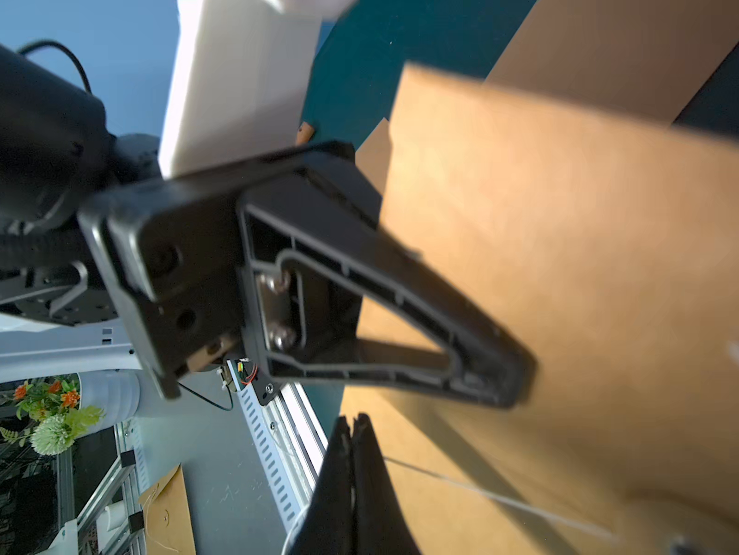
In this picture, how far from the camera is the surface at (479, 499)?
4.1 inches.
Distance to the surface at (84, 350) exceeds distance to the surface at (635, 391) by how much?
9.6 inches.
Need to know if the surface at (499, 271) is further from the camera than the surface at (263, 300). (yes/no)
No.
